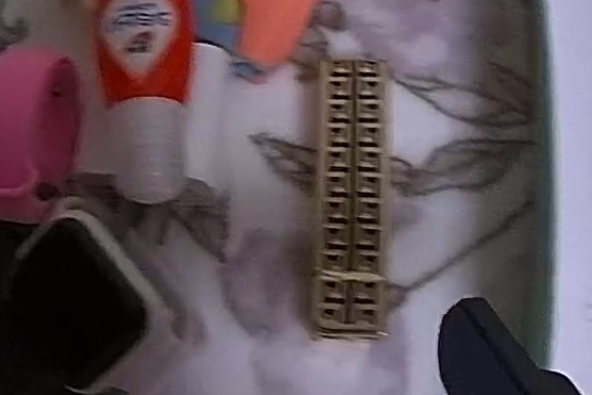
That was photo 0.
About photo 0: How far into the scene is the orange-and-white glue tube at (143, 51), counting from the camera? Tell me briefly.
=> It's about 17.1 cm away.
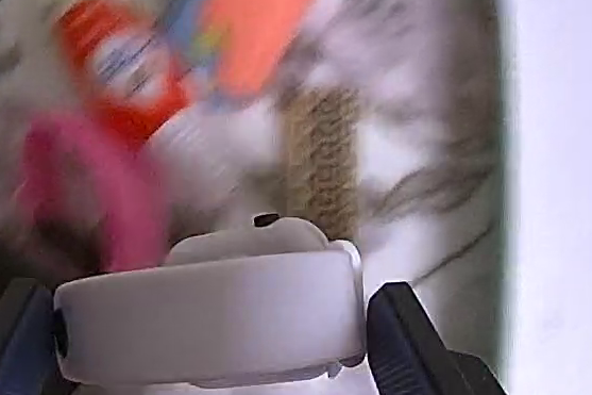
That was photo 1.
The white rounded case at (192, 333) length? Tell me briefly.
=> I'd say 5.4 cm.
